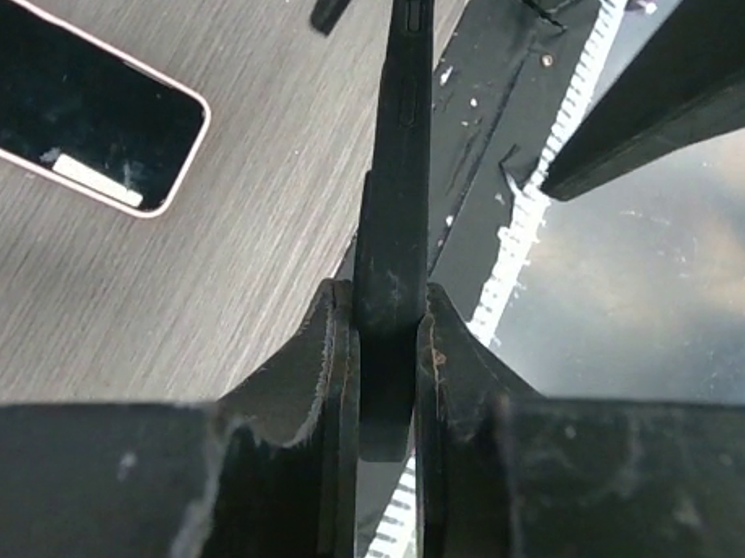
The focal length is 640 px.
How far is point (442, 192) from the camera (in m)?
0.44
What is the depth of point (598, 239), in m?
0.51
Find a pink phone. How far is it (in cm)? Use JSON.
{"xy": [34, 86], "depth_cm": 31.5}
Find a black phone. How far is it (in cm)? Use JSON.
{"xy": [403, 143], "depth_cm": 13.3}
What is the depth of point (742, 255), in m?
0.59
